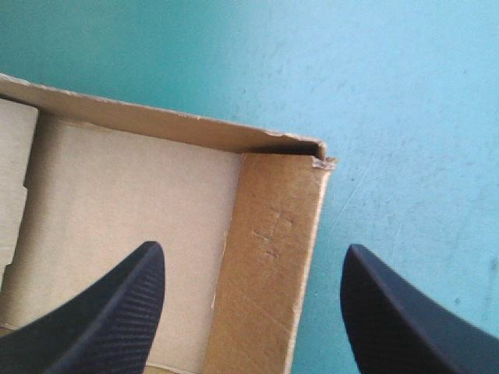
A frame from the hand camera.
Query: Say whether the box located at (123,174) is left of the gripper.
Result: Yes.
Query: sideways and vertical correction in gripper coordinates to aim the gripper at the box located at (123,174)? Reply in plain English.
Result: The sideways and vertical offset from the gripper's axis to the box located at (123,174) is 104 mm to the left and 42 mm down.
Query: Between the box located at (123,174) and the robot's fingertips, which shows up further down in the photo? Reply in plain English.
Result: The robot's fingertips are further down in the photo.
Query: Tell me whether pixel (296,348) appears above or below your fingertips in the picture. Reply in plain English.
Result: In the picture, pixel (296,348) is below the fingertips.
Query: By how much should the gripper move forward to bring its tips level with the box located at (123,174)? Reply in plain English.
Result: The axial distance from the jaws to the box located at (123,174) is 189 mm.
